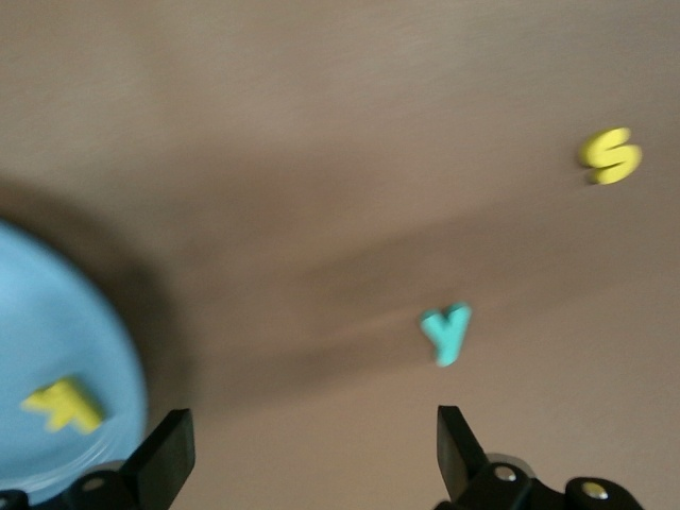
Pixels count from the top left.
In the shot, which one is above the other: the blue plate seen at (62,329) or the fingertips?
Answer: The blue plate seen at (62,329).
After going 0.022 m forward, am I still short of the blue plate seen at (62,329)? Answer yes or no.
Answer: Yes.
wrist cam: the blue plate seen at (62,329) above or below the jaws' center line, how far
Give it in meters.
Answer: 0.024 up
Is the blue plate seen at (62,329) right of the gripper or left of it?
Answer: left
